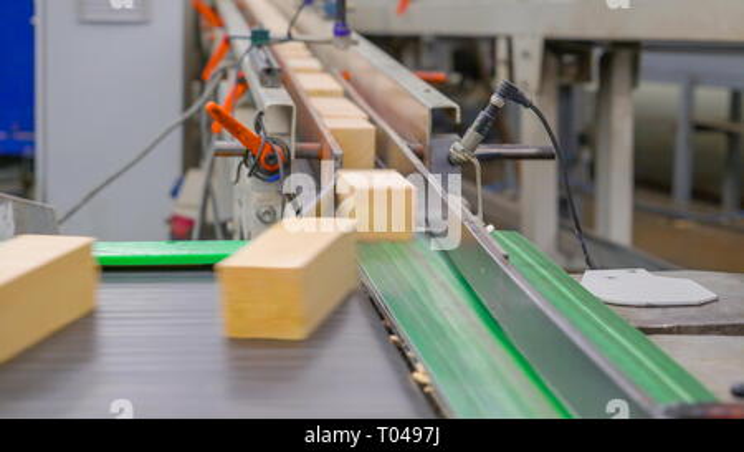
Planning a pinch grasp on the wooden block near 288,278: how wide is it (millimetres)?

82 mm.

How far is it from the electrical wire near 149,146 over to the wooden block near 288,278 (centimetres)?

136.0 cm.

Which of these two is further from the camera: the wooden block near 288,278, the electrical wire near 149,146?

The electrical wire.

